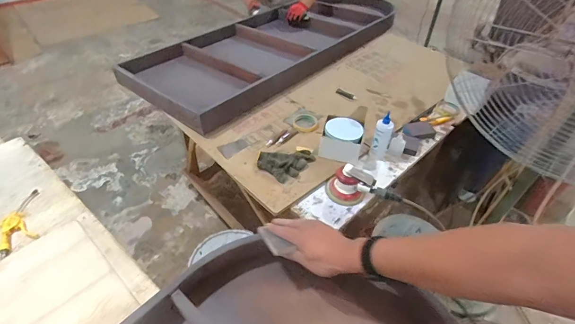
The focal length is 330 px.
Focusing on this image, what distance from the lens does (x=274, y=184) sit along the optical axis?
103.4 cm

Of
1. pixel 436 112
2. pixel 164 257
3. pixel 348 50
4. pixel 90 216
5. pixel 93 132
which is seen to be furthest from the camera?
pixel 93 132

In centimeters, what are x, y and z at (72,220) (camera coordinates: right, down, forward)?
(-65.8, 17.8, 101.6)

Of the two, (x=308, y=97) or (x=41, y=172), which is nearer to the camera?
(x=41, y=172)

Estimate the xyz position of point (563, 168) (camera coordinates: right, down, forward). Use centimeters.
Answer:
(114.7, 2.6, 138.0)

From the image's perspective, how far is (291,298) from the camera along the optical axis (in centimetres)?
64.2

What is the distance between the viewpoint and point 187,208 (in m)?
1.898

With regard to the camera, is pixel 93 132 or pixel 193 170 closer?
pixel 193 170

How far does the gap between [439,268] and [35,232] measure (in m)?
1.073

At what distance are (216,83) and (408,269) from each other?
3.766 ft

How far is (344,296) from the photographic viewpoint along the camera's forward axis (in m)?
0.675

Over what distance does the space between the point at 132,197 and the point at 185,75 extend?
2.964 feet

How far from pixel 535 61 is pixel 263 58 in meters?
1.143

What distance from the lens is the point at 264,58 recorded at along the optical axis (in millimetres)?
1629

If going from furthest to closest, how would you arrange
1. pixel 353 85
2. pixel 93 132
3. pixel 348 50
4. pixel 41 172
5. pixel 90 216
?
pixel 93 132
pixel 348 50
pixel 353 85
pixel 41 172
pixel 90 216

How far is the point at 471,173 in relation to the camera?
6.591 feet

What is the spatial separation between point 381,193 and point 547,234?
0.575m

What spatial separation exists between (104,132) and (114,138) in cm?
9.0

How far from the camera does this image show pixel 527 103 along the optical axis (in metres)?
1.345

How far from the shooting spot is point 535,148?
1434mm

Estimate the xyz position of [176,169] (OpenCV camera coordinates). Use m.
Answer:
(-0.704, 0.049, 2.104)

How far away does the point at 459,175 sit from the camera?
2005 millimetres

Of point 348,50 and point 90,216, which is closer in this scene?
point 90,216
